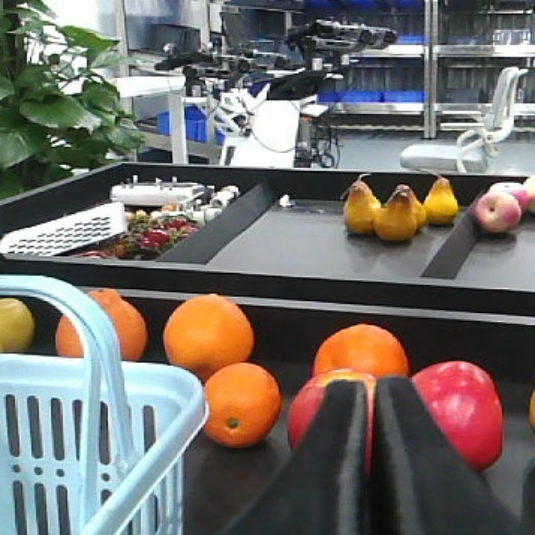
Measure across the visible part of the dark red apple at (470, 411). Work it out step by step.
Real size ≈ 8.7 cm
Endpoints: (442, 363), (497, 457)
Size in pixels = √((497 − 442)² + (457 − 363)²) = 109 px
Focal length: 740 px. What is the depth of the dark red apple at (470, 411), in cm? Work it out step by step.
Depth = focal length × real size / size in pixels = 740 × 8.7 / 109 = 59.1 cm
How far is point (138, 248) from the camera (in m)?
1.24
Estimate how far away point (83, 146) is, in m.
2.41
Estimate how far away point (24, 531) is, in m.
0.52
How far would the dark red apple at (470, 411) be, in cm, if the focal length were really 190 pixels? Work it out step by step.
Depth = focal length × real size / size in pixels = 190 × 8.7 / 109 = 15.2 cm
